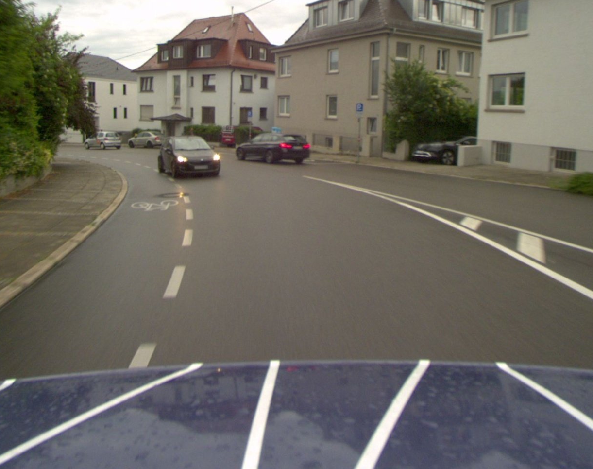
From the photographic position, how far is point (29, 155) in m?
10.7

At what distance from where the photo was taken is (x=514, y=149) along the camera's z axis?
59.3ft

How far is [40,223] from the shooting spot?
7.95 meters

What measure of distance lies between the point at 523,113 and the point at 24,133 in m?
17.4

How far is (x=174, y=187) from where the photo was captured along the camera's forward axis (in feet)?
44.2

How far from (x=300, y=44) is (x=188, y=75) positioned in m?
15.1

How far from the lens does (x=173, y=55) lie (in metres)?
40.5

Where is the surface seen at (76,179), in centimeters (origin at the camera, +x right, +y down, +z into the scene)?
(-756, -185, 1471)

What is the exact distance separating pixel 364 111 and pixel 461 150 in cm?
818

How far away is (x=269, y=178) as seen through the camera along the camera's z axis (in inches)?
607

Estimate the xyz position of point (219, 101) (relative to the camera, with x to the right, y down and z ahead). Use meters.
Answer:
(-7.14, -12.03, 38.69)

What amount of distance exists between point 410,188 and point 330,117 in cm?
1710

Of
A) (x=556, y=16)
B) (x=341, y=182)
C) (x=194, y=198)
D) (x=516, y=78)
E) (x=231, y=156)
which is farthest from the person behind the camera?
(x=231, y=156)

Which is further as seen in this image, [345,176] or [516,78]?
[516,78]

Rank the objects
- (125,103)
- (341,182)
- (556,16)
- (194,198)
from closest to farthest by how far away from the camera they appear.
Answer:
(194,198), (341,182), (556,16), (125,103)

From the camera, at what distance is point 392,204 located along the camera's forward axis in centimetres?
1009

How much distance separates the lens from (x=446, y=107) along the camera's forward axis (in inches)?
841

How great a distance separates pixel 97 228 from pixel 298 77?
2624cm

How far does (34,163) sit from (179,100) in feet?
109

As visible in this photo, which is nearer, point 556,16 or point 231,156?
point 556,16

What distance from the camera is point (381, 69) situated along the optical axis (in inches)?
954

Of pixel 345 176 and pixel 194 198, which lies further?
pixel 345 176

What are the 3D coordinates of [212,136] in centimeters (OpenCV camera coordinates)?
(-767, -878, 3862)
